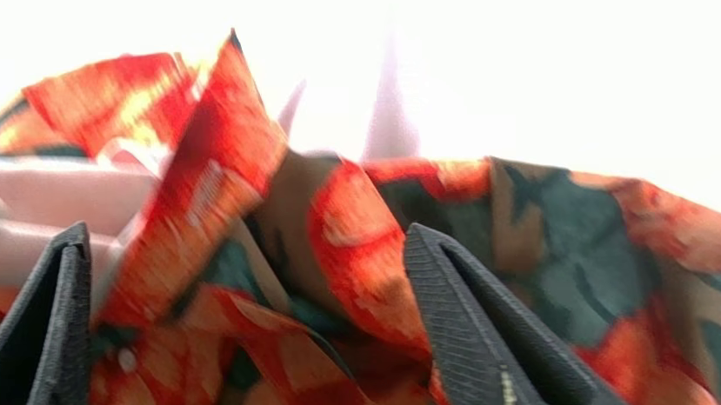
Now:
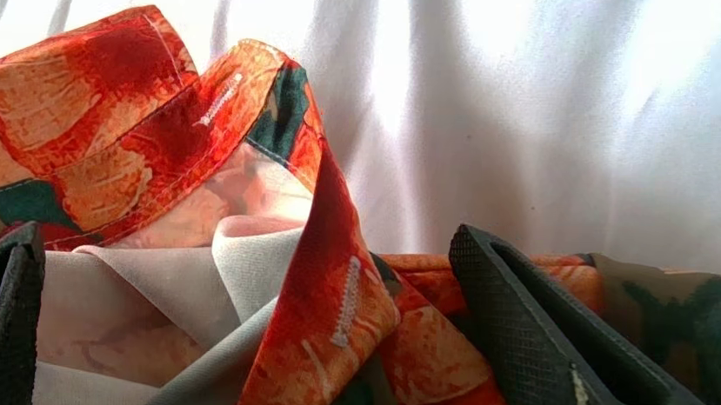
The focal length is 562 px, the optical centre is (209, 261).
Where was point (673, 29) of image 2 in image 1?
[540, 3]
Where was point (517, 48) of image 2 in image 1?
[446, 5]
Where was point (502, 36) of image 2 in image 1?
out of view
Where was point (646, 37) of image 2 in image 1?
[525, 7]
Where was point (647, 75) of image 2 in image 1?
[521, 32]
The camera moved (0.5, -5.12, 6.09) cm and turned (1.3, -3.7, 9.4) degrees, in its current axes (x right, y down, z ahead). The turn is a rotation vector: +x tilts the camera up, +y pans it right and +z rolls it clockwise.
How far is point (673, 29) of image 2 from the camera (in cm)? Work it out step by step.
Match in image 1: (540, 3)
Lens distortion: too large to triangulate
Estimated depth ≈ 12.8 cm
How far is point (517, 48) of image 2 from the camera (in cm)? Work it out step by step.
Match in image 1: (446, 5)
Lens distortion: small
Without the rotation = (446, 5) rotated by (-1.3, 3.7, -9.4) degrees = (442, -25)
Shift in x = 442 − 517 = -75 px
Pixels from centre = 442 − 209 = 233 px
Depth = (focal length × move right − pixels from centre × move ahead) / shift = (562 × 0.5 − 233 × 6.09) / (-75) = (281 − 1418.97) / (-75) = -1137.97 / (-75) = 15.2 cm
